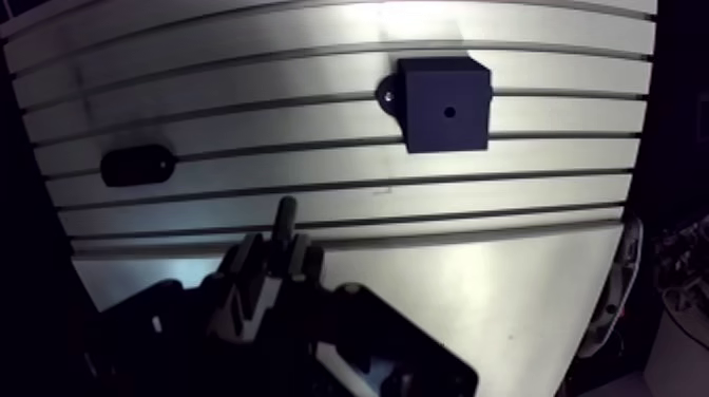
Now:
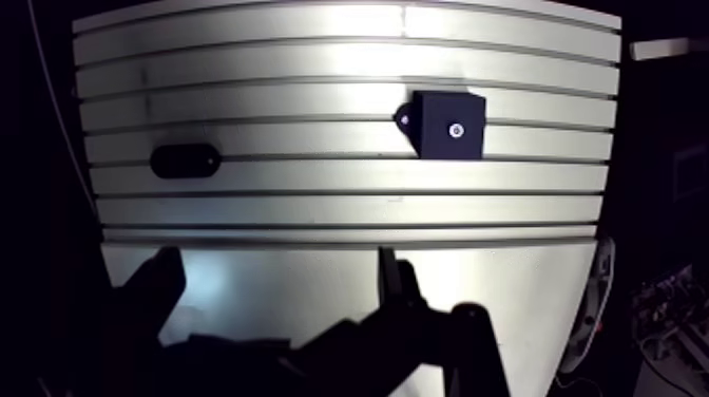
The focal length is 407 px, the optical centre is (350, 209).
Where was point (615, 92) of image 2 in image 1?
[650, 51]
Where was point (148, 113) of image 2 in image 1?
[90, 117]
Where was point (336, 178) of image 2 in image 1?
[308, 172]
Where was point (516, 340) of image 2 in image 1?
[530, 331]
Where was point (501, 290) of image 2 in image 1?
[513, 284]
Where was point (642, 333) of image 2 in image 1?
[663, 281]
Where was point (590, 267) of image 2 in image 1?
[614, 253]
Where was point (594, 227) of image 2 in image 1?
[621, 208]
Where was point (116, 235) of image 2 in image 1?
[84, 247]
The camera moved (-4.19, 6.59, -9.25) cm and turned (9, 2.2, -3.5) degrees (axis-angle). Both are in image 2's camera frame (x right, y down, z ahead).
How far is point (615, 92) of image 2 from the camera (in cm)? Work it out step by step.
In image 1: (650, 51)
Lens distortion: too large to triangulate
Depth ≈ 48.5 cm
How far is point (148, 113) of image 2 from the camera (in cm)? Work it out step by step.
In image 1: (90, 117)
Lens distortion: too large to triangulate
Depth ≈ 49.6 cm
